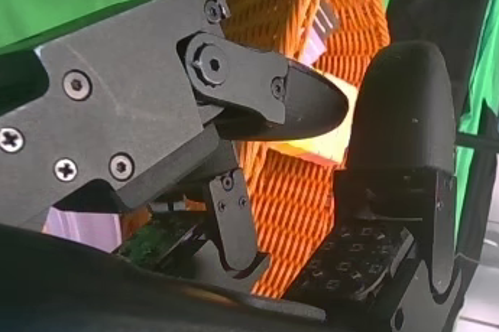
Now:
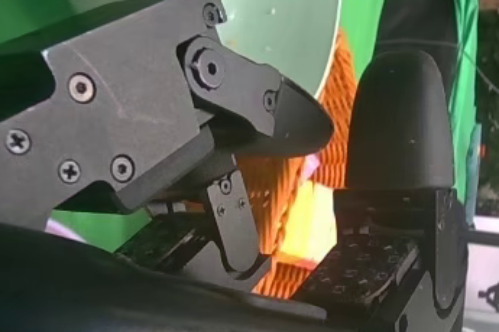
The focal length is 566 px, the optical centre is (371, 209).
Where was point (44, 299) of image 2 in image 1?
on the gripper
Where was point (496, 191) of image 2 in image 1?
out of view
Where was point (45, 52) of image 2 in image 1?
on the gripper
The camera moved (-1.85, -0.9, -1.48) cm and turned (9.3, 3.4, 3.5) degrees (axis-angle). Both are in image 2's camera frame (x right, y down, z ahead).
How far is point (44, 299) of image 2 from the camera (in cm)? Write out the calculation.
Same point in image 1: it moves with the camera, so can't triangulate
Depth ≈ 6.5 cm
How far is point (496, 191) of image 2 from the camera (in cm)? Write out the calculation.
Same point in image 1: out of view, so can't triangulate
Depth ≈ 440.2 cm
